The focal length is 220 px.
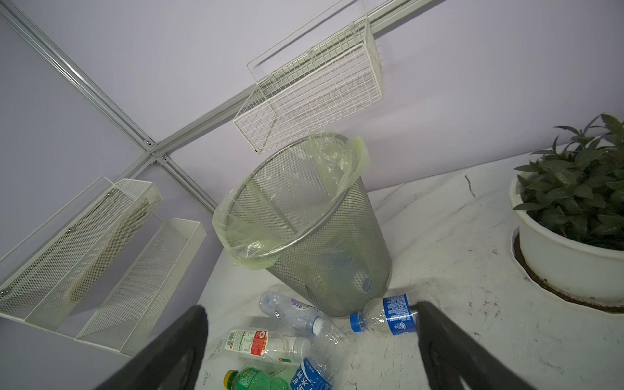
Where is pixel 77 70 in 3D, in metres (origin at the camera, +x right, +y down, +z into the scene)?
(-0.625, -0.300, 0.593)

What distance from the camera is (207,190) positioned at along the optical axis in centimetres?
85.7

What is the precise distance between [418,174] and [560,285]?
35.1 centimetres

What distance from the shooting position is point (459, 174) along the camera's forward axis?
1.824 ft

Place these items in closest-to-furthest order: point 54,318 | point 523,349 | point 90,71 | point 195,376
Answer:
point 195,376
point 523,349
point 54,318
point 90,71

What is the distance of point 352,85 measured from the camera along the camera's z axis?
1.619ft

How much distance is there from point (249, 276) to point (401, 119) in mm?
609

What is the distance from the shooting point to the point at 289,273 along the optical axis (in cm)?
33.7

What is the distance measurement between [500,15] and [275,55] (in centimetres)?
41.7

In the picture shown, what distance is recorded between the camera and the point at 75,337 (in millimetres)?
504

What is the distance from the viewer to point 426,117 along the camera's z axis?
518 millimetres

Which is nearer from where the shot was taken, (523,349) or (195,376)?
(195,376)

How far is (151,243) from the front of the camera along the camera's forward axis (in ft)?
2.19

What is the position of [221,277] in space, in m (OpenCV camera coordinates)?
(-0.300, 0.288, 0.759)

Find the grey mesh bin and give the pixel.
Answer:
[304,229]

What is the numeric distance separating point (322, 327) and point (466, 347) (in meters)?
0.43

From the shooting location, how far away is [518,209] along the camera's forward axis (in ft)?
0.99
